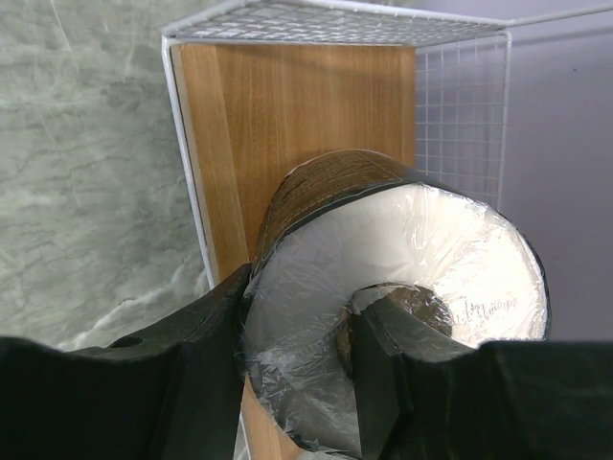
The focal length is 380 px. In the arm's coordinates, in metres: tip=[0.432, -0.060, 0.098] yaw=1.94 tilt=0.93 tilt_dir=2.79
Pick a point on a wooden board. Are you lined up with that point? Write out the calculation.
Wooden board: pixel (266, 107)
Where the gripper would land if it went straight down: (210, 237)
Offset right in the image: about 0.034 m
Offset up in the image: about 0.069 m
Image right, in the arm's axes = (cos(yaw), sin(yaw)) = (cos(1.94), sin(1.94)) = (-0.361, 0.933)
Image up, in the arm's axes = (-sin(yaw), cos(yaw)) = (-0.933, -0.361)
Move = offset right * image right + offset up * image up = 0.034 * (-0.361, 0.933) + 0.069 * (-0.933, -0.361) = (-0.077, 0.007) m
Goal = tip + move = (0.432, -0.060) + (-0.077, 0.007) = (0.355, -0.053) m
Length of the move = sqrt((-0.077)^2 + 0.007^2) = 0.077 m
Lined up (within 0.02 m)? 0.077 >= 0.02, so no
